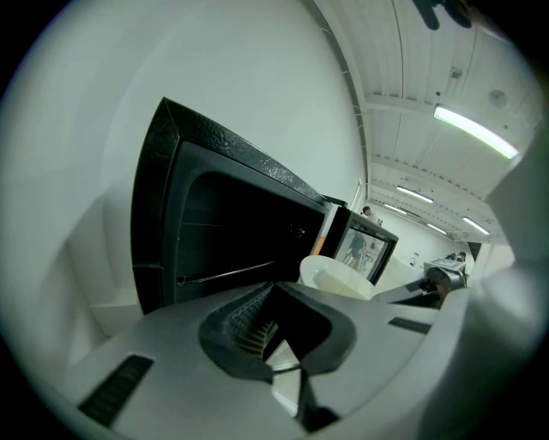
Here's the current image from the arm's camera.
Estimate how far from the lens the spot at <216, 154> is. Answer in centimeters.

about 8.3 centimeters

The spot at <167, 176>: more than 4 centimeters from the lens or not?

yes

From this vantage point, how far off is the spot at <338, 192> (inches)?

about 72.4 inches

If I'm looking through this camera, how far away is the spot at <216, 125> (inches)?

about 2.9 inches

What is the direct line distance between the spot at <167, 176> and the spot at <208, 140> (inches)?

about 1.4 inches

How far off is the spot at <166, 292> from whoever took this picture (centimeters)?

about 8.3 centimeters

